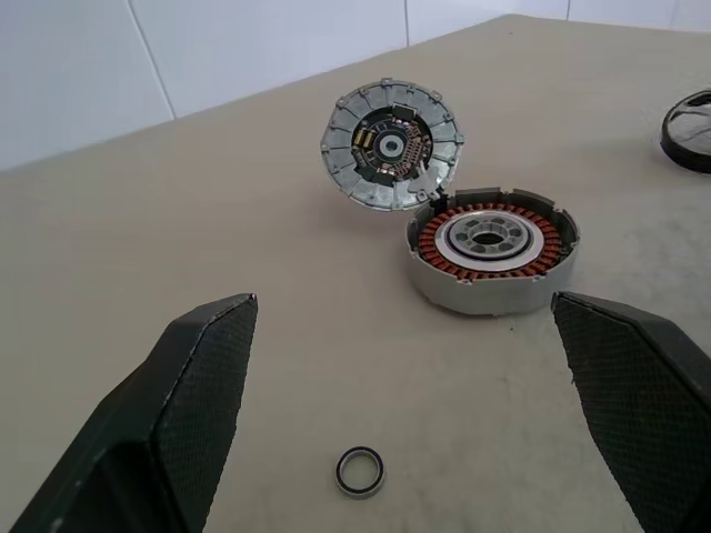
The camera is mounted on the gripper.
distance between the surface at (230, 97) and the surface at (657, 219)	0.521 m
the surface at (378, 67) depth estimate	0.667 m
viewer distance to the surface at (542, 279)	0.217 m
